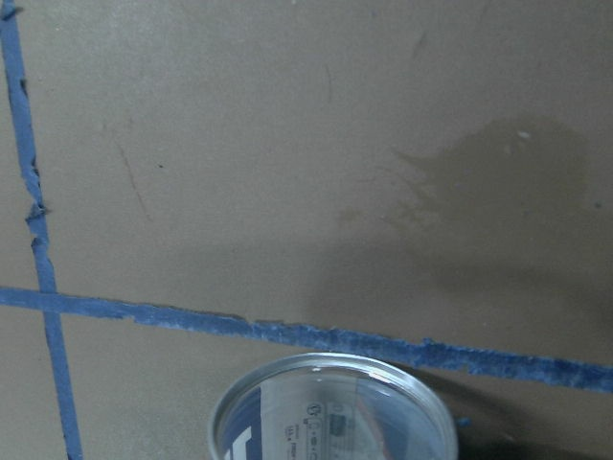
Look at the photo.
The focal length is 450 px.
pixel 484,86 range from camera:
0.138m
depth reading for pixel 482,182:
0.145m
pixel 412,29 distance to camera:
0.140m
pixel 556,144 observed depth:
0.137m
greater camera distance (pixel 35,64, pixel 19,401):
pixel 19,401
